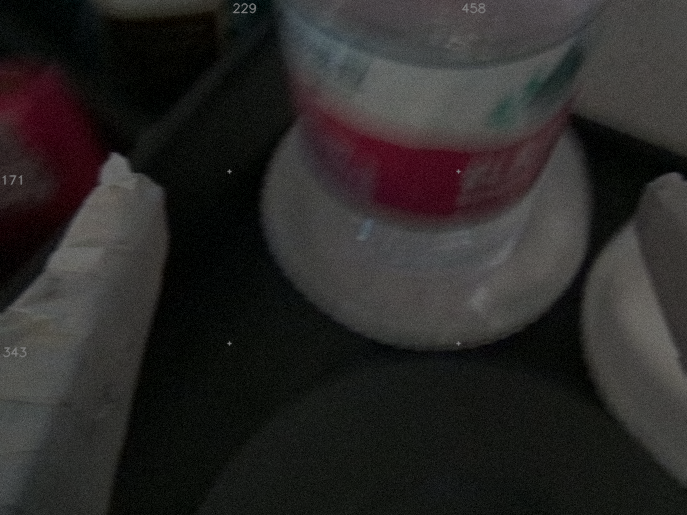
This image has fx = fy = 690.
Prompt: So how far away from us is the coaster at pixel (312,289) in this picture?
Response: approximately 19.4 cm

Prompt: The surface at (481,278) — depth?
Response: approximately 18.8 cm

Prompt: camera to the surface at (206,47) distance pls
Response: approximately 20.6 cm

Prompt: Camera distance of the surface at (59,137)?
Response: approximately 17.3 cm

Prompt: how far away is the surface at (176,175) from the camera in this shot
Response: approximately 17.7 cm

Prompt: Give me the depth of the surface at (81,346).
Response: approximately 8.2 cm

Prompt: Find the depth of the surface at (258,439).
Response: approximately 17.4 cm

